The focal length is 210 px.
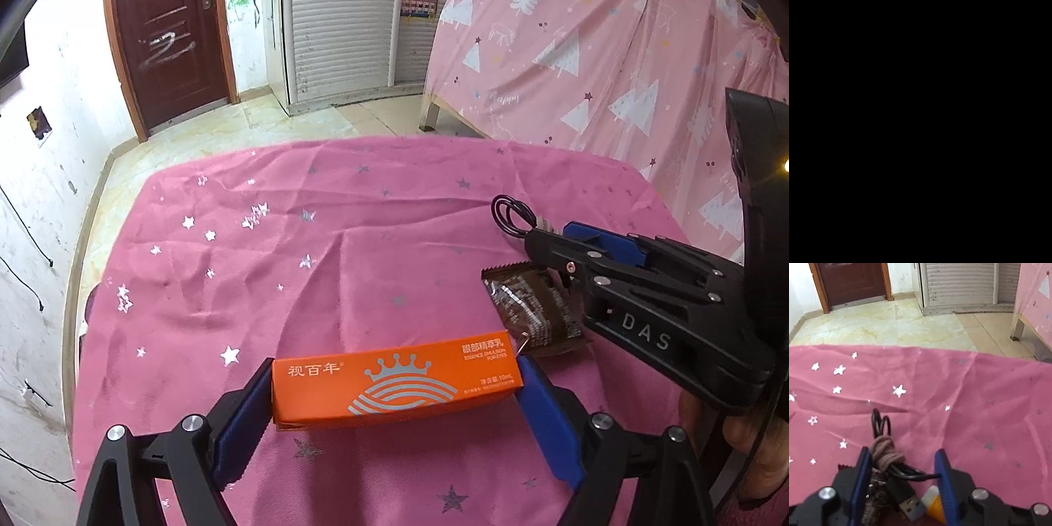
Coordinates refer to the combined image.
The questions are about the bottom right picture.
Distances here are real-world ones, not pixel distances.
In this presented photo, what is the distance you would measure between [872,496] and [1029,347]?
5.742 ft

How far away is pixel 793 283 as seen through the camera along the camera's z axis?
1976mm

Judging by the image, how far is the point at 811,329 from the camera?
2.054 metres

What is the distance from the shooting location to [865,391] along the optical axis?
0.632 feet

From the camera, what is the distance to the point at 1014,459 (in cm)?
13.5

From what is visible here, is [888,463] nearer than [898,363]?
Yes

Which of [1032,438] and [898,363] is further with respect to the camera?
[898,363]

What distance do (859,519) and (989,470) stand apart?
95mm

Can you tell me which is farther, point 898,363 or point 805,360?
point 805,360

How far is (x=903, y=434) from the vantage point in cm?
15.8

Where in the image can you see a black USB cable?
[899, 483]

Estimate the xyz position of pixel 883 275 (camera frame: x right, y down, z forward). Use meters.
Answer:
(-0.409, -1.422, 2.156)

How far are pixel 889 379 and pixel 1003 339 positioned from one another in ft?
5.389

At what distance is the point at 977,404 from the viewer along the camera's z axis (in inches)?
6.83

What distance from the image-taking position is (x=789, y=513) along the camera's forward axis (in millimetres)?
63

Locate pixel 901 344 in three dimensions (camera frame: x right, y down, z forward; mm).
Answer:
(-143, -399, 1628)

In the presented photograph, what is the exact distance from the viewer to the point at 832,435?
6.29 inches

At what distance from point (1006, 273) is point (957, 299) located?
1.966ft
